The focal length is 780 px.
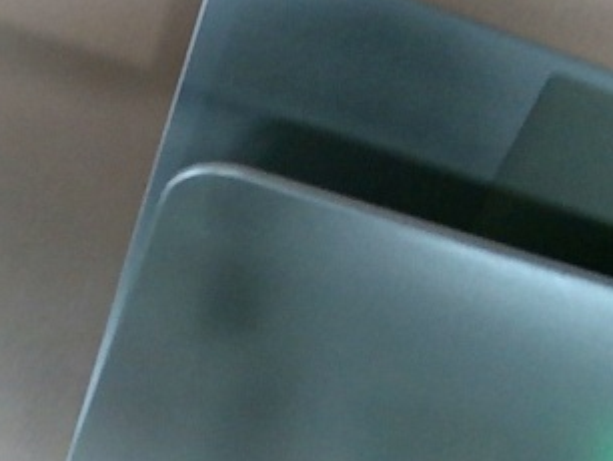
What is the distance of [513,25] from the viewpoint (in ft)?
0.656

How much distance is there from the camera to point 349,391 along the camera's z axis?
0.236m

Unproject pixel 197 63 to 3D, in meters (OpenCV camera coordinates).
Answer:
(-0.027, -0.041, 0.193)

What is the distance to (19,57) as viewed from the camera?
191mm

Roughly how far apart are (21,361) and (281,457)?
89 mm

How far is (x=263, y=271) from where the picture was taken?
214 millimetres

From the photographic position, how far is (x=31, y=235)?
0.215 m

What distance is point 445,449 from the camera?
0.250m

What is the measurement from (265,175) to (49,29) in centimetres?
6.5

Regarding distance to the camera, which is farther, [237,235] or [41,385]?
[41,385]

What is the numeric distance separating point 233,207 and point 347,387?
0.069 meters

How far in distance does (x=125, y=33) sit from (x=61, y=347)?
10.1 cm

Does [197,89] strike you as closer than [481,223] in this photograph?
Yes

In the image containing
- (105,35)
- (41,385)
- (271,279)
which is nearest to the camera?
(105,35)

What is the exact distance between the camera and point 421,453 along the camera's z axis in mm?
250

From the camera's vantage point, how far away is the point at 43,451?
0.835 feet

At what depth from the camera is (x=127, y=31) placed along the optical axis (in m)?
0.191

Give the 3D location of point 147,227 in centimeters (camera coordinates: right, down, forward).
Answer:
(-4.5, -0.1, 21.6)

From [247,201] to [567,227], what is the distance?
90 mm

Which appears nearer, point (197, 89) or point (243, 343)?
point (197, 89)

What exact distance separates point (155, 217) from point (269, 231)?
0.031 m

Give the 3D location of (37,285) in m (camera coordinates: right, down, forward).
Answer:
(-0.080, 0.016, 0.223)

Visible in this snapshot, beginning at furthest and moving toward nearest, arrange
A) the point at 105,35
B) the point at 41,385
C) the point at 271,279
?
the point at 41,385, the point at 271,279, the point at 105,35
